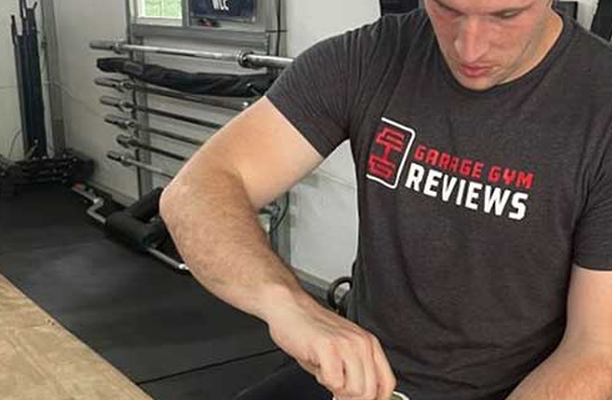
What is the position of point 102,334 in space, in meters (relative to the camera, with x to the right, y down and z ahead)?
(-0.72, 0.48, 3.13)

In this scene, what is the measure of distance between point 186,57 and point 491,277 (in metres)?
3.15

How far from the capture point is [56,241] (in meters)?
4.33

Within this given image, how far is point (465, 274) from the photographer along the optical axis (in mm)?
1242

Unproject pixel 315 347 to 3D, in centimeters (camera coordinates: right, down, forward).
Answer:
(1, 17, 102)

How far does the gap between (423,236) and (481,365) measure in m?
0.21

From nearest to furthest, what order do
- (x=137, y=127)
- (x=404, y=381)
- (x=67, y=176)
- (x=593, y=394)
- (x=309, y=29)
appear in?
(x=593, y=394) < (x=404, y=381) < (x=309, y=29) < (x=137, y=127) < (x=67, y=176)

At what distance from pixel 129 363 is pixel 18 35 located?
307 centimetres

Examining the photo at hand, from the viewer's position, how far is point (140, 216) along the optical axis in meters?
3.96

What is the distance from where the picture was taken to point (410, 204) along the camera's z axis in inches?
50.5

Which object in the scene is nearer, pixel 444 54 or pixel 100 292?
pixel 444 54

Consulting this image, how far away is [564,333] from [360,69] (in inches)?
19.9

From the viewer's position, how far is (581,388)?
108 cm

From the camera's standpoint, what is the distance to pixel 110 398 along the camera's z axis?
262cm

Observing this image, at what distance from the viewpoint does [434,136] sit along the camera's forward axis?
4.18 feet

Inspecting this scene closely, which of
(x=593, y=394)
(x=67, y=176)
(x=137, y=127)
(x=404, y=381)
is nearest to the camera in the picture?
(x=593, y=394)

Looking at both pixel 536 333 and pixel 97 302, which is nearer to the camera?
pixel 536 333

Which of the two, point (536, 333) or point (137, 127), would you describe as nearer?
point (536, 333)

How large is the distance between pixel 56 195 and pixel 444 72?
14.1 ft

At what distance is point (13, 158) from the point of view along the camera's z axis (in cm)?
572

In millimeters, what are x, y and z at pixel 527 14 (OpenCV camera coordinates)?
(282, -236, 1110)

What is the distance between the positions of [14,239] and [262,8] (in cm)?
177

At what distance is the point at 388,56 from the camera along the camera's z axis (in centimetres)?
137
